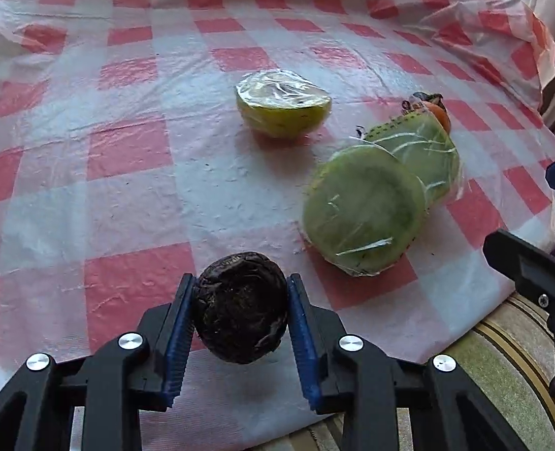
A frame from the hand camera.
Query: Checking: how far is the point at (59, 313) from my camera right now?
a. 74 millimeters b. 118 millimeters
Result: b
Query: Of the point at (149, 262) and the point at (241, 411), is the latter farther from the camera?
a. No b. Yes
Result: a
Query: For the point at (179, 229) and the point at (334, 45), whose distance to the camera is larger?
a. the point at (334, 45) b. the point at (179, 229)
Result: a
